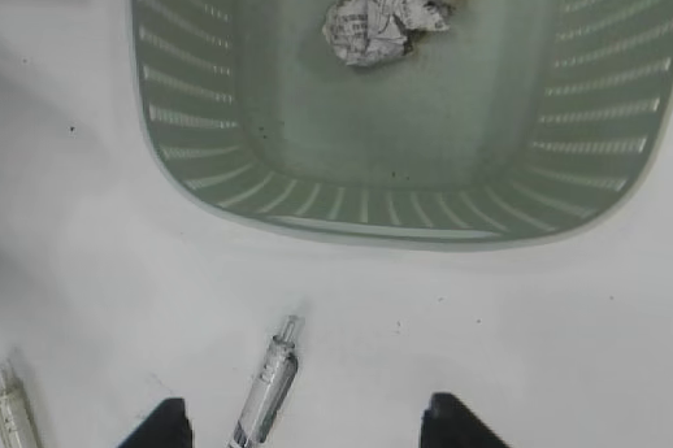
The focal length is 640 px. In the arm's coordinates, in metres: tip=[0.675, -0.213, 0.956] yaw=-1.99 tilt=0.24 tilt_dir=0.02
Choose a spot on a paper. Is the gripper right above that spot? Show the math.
Paper: at (370, 29)
Where the gripper would land: (333, 263)
Error right in the image ≈ 0.014 m
Error up in the image ≈ 0.094 m
Image right, in the arm's axes = (cos(yaw), sin(yaw)) = (cos(-1.99), sin(-1.99)) = (-0.407, -0.913)
Image up, in the arm's axes = (-sin(yaw), cos(yaw)) = (0.913, -0.407)
Move = error right × image right + error up × image up = 0.014 × (-0.407, -0.913) + 0.094 × (0.913, -0.407) = (0.080, -0.051) m
New position = tip + move = (0.675, -0.213) + (0.080, -0.051) = (0.755, -0.264) m
Length of the move = √(0.080² + (-0.051)²) = 0.095 m
Lined up (within 0.02 m)? 0.095 ≥ 0.02, so no
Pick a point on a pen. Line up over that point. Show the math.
Pen: at (12, 409)
Where the gripper would land: (333, 263)
Error right in the image ≈ -0.145 m
Error up in the image ≈ -0.067 m
Image right, in the arm's axes = (cos(yaw), sin(yaw)) = (cos(-1.99), sin(-1.99)) = (-0.407, -0.913)
Image up, in the arm's axes = (-sin(yaw), cos(yaw)) = (0.913, -0.407)
Move = error right × image right + error up × image up = -0.145 × (-0.407, -0.913) + (-0.067) × (0.913, -0.407) = (-0.002, 0.160) m
New position = tip + move = (0.675, -0.213) + (-0.002, 0.160) = (0.673, -0.053) m
Length of the move = √((-0.002)² + 0.160²) = 0.160 m
Lined up before the move (within 0.02 m)? 0.160 ≥ 0.02, so no
